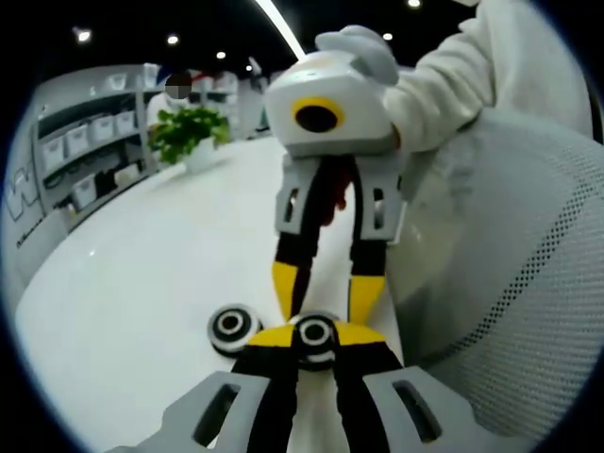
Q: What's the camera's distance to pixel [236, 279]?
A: ~19.2 cm
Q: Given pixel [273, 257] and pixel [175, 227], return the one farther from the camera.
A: pixel [175, 227]
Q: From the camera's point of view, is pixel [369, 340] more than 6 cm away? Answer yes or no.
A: yes
